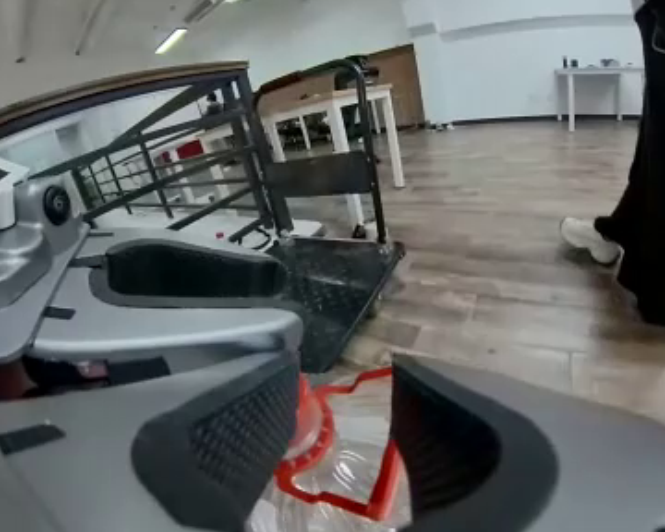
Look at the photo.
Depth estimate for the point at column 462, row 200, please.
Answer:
1.51 m
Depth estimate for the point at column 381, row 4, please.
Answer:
2.95 m
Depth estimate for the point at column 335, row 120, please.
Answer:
1.16 m
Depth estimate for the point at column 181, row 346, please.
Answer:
0.09 m
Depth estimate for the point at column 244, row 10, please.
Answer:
3.89 m
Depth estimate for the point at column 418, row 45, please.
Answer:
3.04 m
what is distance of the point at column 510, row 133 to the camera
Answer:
2.62 m
